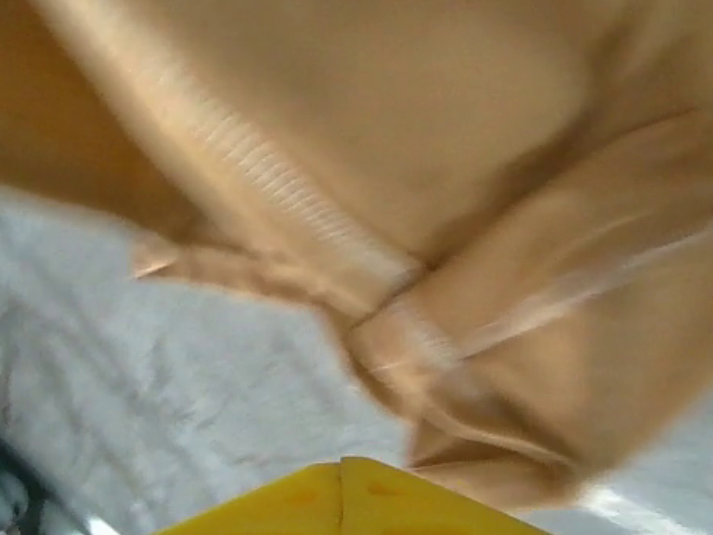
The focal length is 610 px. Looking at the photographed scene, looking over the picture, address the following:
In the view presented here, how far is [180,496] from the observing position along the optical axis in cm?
27.3

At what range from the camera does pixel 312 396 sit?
0.749 feet

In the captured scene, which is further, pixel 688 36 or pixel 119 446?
pixel 119 446

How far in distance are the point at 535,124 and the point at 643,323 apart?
0.197 ft

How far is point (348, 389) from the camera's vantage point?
8.66 inches

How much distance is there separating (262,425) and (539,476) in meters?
0.113

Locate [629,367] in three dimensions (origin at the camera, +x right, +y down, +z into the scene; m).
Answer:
(0.073, 0.027, 0.166)

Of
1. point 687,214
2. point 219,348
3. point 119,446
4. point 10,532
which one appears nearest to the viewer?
point 687,214

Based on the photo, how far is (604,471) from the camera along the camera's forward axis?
173 millimetres

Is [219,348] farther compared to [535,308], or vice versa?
[219,348]

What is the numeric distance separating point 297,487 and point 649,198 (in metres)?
0.122

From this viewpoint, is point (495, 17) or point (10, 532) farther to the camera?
point (10, 532)

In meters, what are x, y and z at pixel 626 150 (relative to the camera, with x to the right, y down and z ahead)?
(0.070, -0.030, 0.159)

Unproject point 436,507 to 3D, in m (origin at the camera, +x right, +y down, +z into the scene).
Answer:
(0.009, 0.028, 0.072)

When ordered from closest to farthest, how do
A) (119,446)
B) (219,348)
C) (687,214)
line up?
(687,214) → (219,348) → (119,446)

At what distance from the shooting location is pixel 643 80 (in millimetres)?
160

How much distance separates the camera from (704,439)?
0.528 feet

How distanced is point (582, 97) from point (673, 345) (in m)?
0.069

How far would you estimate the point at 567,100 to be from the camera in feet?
0.529

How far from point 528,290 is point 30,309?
283mm

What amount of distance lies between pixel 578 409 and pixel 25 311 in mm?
296

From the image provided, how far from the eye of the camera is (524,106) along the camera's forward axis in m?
0.162

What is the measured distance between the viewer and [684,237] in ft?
0.516
